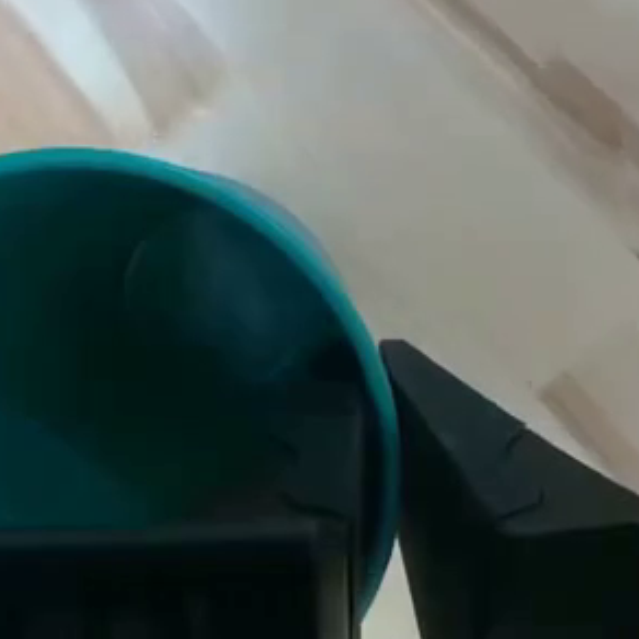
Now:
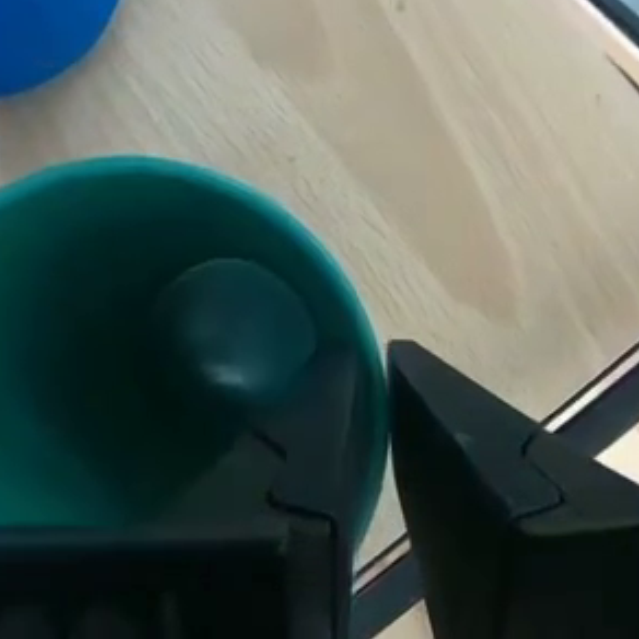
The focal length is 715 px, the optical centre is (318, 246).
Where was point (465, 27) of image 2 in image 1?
out of view
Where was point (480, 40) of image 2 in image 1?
out of view
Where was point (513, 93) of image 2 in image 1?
out of view
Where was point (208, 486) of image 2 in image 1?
on the gripper
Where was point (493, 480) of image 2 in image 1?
on the gripper
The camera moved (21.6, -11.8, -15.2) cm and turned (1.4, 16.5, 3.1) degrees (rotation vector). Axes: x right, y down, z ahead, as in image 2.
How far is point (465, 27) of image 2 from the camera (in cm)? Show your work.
Match in image 1: out of view, so can't triangulate
Estimated depth ~ 21.0 cm
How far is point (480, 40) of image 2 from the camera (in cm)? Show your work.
Match in image 1: out of view, so can't triangulate
Estimated depth ~ 20.9 cm
